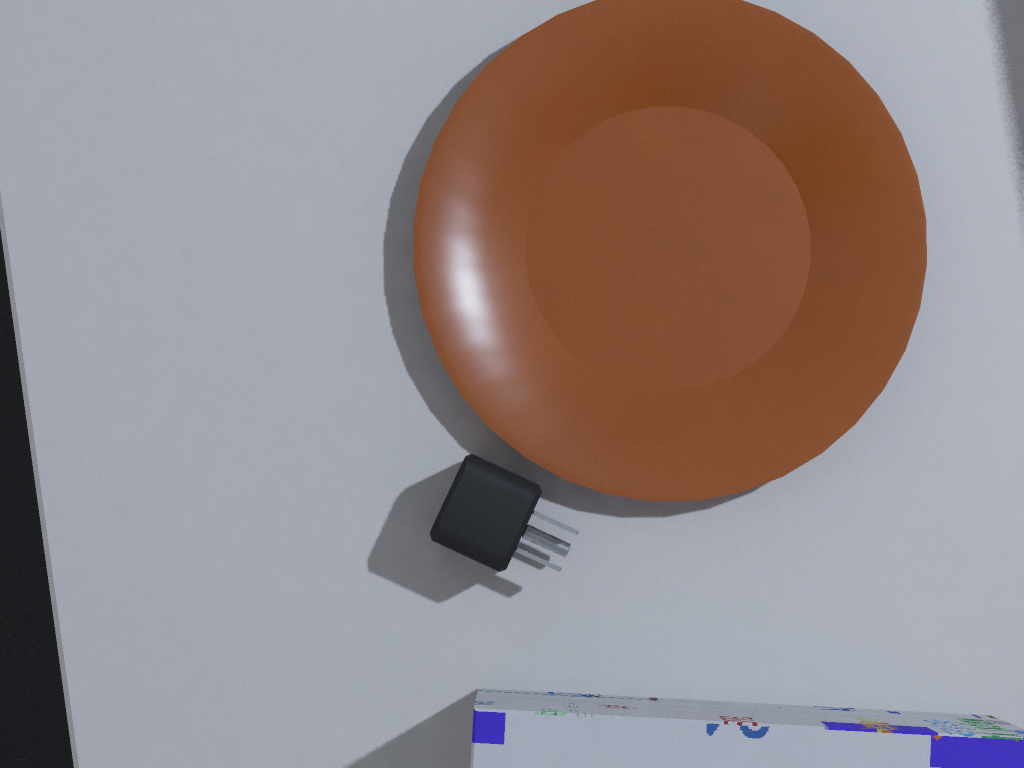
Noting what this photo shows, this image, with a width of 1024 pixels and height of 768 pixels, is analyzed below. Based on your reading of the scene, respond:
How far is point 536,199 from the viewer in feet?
2.98

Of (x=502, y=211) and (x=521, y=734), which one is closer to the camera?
(x=521, y=734)

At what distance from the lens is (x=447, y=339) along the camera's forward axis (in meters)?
0.90

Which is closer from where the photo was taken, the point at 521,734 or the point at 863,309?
the point at 521,734

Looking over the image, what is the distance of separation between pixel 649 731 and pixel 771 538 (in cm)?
11.8

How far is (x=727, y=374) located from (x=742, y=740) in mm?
143

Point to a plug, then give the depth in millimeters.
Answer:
[493,516], 872 millimeters

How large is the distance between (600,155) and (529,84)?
0.108 feet

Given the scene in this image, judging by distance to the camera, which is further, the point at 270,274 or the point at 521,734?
the point at 270,274

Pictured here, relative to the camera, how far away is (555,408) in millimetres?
898

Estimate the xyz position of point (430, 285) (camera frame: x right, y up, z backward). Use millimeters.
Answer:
(-26, 31, -896)

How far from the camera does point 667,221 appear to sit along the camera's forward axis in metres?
0.91

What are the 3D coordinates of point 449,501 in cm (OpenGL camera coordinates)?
(-1.9, -3.6, -87.2)

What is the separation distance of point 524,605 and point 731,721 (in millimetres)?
115

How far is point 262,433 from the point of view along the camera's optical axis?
91.0cm

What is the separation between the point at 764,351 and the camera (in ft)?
2.97

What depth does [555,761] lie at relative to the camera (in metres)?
0.81

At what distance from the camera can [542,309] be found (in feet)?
2.98
